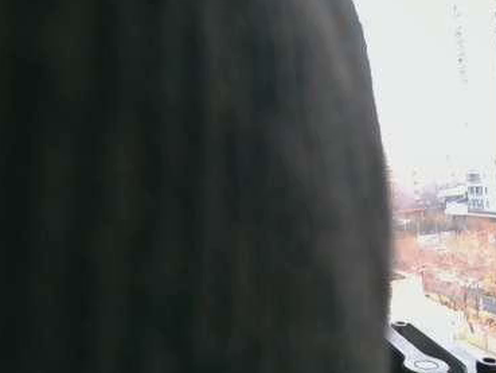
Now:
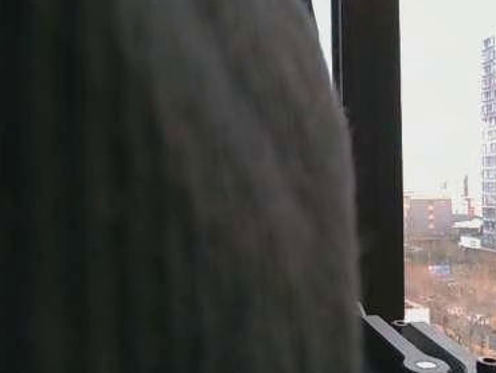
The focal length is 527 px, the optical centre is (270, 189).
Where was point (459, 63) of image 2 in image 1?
[428, 34]
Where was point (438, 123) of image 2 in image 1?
[414, 93]
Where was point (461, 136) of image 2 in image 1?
[437, 104]
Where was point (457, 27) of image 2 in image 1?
out of view
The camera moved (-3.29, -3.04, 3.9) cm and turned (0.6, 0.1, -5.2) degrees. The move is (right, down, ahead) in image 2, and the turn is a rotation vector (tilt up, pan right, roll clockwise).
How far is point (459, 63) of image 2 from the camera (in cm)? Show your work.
Match in image 1: (428, 34)
Lens distortion: small
Without the rotation = (428, 34) rotated by (-0.6, -0.1, 5.2) degrees = (440, 55)
Parallax in x = 440 - 459 = -19 px
Pixels from centre = 440 - 270 = 170 px
Depth = (focal length × move right - pixels from centre × move ahead) / parallax = (527 × (-3.29) - 170 × 3.9) / (-19) = (-1733.83 - 663) / (-19) = -2396.83 / (-19) = 126.1 cm
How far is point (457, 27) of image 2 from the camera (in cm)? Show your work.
Match in image 1: out of view, so can't triangulate
Depth ≈ 127.7 cm
